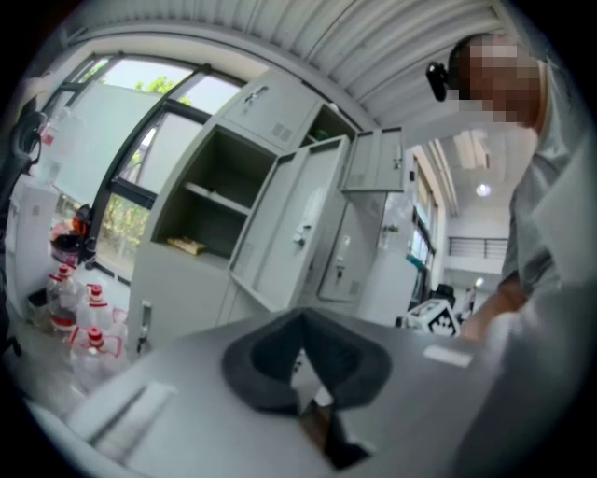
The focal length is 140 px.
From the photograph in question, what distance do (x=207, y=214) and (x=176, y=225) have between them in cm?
22.3

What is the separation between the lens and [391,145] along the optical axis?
0.51 meters

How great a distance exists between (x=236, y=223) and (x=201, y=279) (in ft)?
1.50

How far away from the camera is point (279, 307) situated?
23.1 centimetres

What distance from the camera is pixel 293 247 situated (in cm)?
27.1

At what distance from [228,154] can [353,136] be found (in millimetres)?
677

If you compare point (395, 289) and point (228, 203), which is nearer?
point (228, 203)

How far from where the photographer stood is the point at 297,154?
377 mm

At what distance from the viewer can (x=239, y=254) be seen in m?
0.40

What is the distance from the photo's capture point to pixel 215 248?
27.49 inches

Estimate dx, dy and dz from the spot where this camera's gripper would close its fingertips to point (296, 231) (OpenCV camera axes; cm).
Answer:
(-1.5, -7.2, 16.6)

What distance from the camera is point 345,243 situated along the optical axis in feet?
1.89

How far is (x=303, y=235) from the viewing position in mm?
256

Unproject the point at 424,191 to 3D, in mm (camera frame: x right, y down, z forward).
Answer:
(4088, -1594, 3555)

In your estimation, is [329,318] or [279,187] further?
[279,187]

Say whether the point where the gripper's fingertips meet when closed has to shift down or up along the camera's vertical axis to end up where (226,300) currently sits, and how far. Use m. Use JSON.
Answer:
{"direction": "down", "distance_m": 0.127}

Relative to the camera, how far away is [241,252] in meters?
0.40

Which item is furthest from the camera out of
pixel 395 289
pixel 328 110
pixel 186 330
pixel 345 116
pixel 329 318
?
pixel 345 116

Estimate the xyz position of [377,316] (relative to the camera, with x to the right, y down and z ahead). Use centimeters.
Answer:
(42.4, 41.1, 65.7)

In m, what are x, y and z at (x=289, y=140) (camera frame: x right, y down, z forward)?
(-0.037, -0.376, 0.461)

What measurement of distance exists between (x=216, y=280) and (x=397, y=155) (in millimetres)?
815

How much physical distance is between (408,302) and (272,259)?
109.8cm

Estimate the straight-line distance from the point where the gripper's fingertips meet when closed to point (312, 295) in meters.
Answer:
0.45

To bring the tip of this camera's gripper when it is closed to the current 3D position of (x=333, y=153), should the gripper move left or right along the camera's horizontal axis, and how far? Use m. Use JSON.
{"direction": "right", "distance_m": 0.075}

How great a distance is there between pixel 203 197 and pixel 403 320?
2.069 feet

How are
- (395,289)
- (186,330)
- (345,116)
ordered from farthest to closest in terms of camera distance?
(345,116), (395,289), (186,330)

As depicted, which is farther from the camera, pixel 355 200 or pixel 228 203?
pixel 355 200
